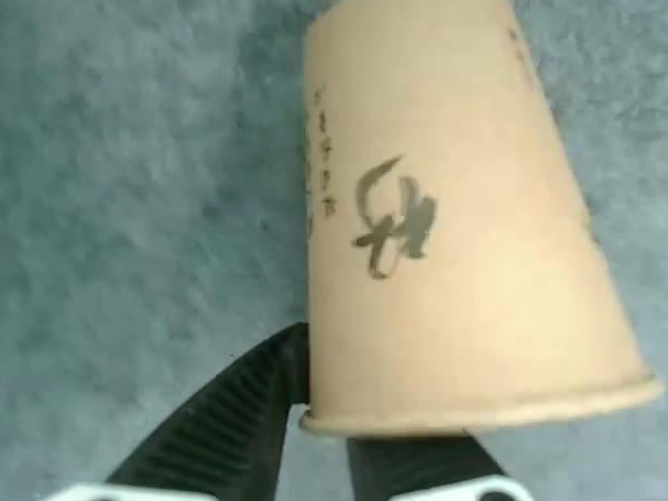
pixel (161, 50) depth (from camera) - 159 mm
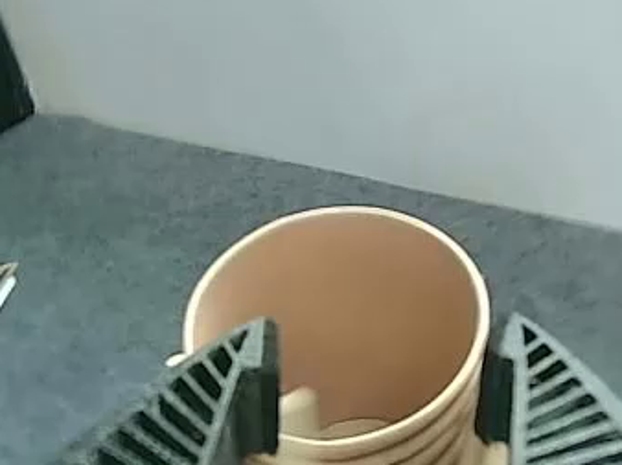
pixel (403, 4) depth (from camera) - 505 mm
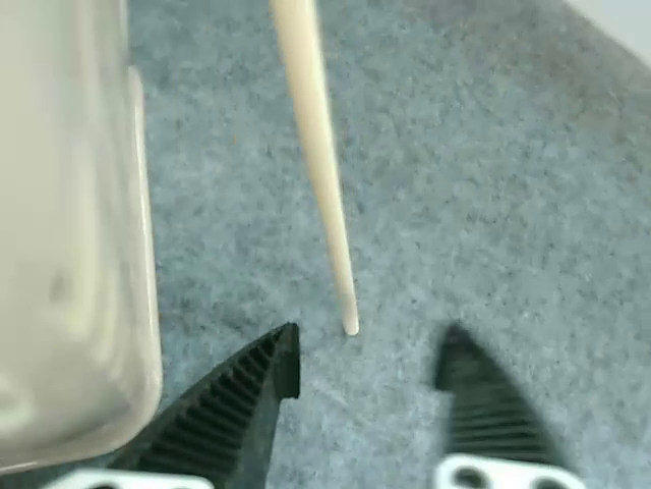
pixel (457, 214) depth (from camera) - 208 mm
